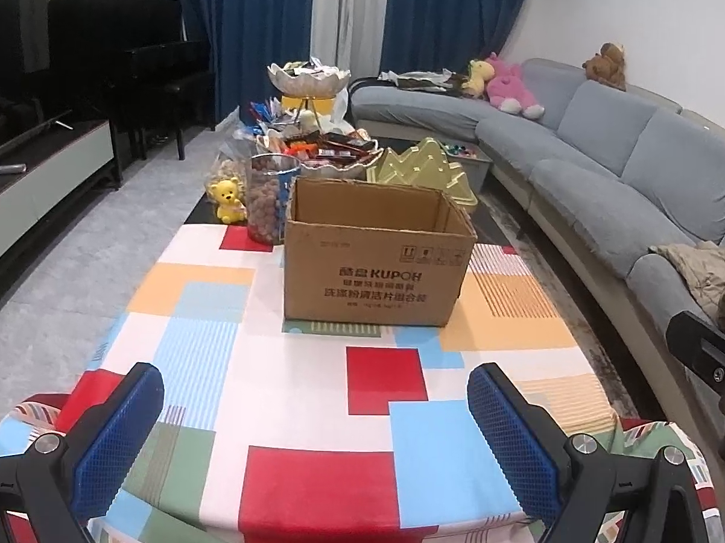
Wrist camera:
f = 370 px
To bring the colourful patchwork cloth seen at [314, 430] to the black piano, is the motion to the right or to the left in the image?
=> Left.
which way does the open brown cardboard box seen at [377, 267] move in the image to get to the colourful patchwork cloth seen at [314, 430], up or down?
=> Down.
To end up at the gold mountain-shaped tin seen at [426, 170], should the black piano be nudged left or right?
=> Right.
